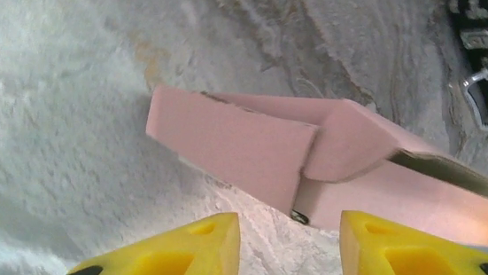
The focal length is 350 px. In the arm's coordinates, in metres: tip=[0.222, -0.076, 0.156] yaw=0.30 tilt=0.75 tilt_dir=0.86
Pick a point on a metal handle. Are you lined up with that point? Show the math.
Metal handle: at (484, 74)
Spot straight below the gripper: (137, 143)
Offset right in the image: about 0.402 m
Offset up in the image: about 0.040 m
Image right, in the arm's axes = (cos(yaw), sin(yaw)) = (cos(0.30), sin(0.30)) = (0.955, 0.296)
Image up, in the arm's axes = (-sin(yaw), cos(yaw)) = (-0.296, 0.955)
Move = offset right * image right + offset up * image up = 0.402 * (0.955, 0.296) + 0.040 * (-0.296, 0.955) = (0.372, 0.157) m
Target = tip + move = (0.222, -0.076) + (0.372, 0.157) = (0.594, 0.081) m
Length of the move = sqrt(0.372^2 + 0.157^2) = 0.404 m
Lined up (within 0.02 m)? 0.404 >= 0.02, so no
